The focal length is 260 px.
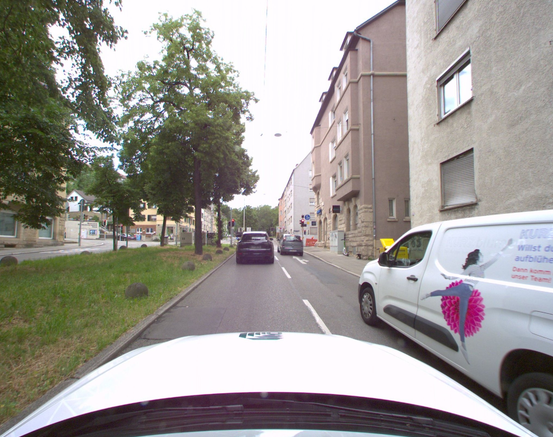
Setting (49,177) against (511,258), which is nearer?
(511,258)

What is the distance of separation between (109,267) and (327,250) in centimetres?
1875

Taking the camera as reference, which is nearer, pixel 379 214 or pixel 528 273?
pixel 528 273

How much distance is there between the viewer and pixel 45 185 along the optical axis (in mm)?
8306

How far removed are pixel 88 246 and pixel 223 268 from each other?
1986cm

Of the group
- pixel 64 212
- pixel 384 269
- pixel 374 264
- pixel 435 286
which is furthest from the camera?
pixel 64 212

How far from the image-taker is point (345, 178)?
762 inches

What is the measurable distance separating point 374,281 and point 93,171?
9.80m

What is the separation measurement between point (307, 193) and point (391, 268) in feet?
154

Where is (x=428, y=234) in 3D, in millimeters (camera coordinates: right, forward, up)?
(2027, 3709, -225)

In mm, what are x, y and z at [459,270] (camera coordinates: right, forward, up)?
(1849, 2800, -525)

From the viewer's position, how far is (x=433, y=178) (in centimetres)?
1043

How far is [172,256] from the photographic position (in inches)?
497

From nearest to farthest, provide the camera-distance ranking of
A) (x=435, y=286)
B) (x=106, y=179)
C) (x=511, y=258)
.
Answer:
(x=511, y=258), (x=435, y=286), (x=106, y=179)

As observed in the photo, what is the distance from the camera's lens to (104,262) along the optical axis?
30.1 ft

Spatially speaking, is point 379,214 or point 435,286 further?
point 379,214

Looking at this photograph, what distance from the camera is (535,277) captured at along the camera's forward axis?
2.06 meters

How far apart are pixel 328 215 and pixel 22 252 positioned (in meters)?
24.1

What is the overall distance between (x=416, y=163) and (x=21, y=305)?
13.1 meters

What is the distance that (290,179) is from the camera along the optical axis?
57791 millimetres

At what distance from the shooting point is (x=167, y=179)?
568 inches

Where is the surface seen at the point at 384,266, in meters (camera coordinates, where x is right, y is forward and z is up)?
(1.72, 4.32, -0.77)

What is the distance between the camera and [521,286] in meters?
2.14
